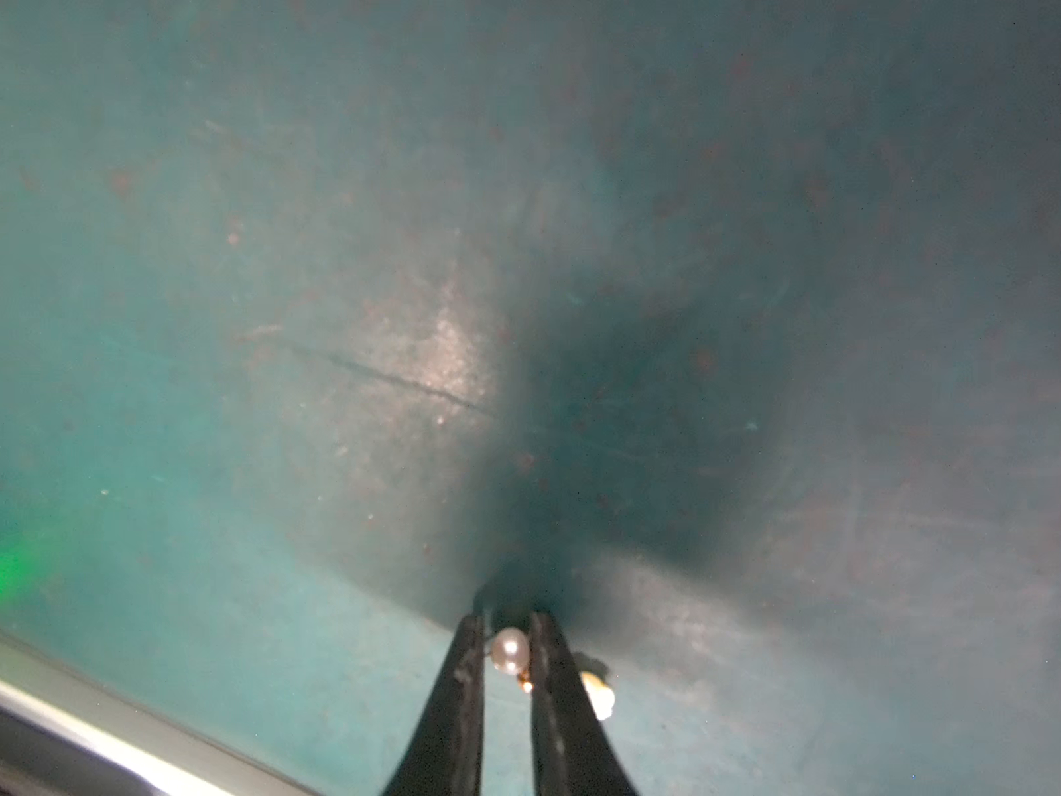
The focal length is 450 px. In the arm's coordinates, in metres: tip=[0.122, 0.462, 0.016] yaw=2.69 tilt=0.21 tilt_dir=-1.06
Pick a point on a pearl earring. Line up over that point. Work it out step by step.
Pearl earring: pixel (508, 651)
Spot straight below the gripper: (495, 646)
Error right in the image ~ 0.004 m
Error up in the image ~ 0.002 m
Image right, in the arm's axes = (cos(yaw), sin(yaw)) = (cos(2.69), sin(2.69)) = (-0.900, 0.436)
Image up, in the arm's axes = (-sin(yaw), cos(yaw)) = (-0.436, -0.900)
Move = error right * image right + error up * image up = 0.004 * (-0.900, 0.436) + 0.002 * (-0.436, -0.900) = (-0.004, 0.000) m
Goal = tip + move = (0.122, 0.462) + (-0.004, 0.000) = (0.118, 0.462) m
Length of the move = sqrt((-0.004)**2 + 0.000**2) = 0.004 m
Already lined up (within 0.02 m)? 0.004 < 0.02, so yes
